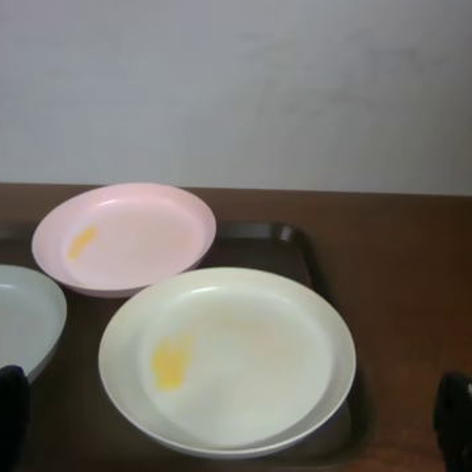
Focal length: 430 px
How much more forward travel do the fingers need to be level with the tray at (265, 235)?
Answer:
38.3 centimetres
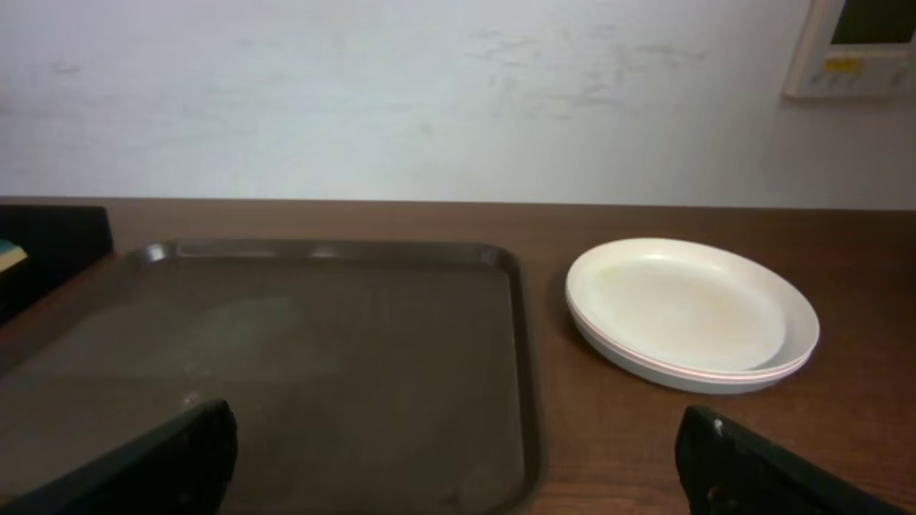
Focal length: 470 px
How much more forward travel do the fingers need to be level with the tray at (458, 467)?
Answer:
12.6 centimetres
